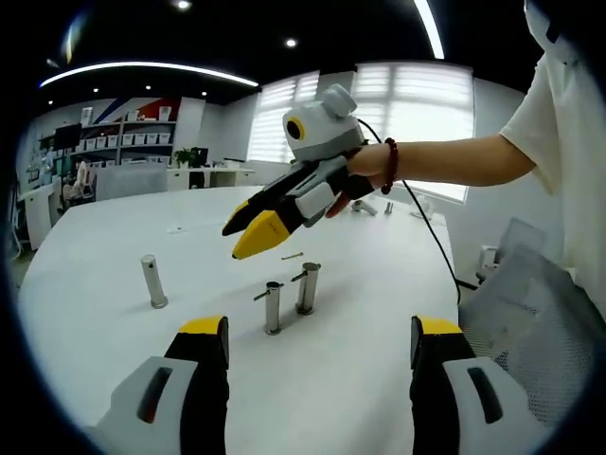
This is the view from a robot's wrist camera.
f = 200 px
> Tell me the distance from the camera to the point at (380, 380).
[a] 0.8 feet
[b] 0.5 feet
[b] 0.5 feet
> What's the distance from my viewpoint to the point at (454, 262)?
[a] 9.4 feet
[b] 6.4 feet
[b] 6.4 feet
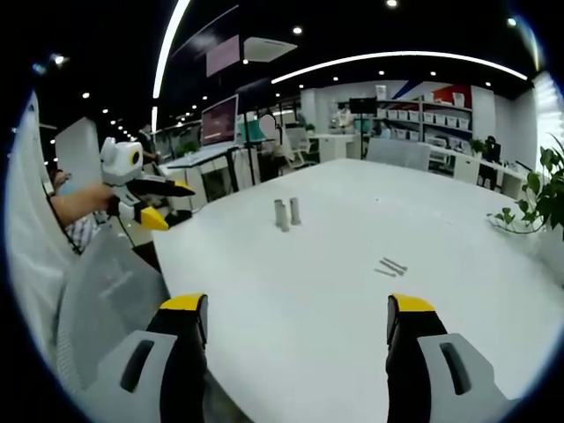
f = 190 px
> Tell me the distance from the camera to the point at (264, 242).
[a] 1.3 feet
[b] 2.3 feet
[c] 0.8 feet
[a] 1.3 feet
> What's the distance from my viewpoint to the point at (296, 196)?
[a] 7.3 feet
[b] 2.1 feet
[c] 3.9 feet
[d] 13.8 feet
[b] 2.1 feet
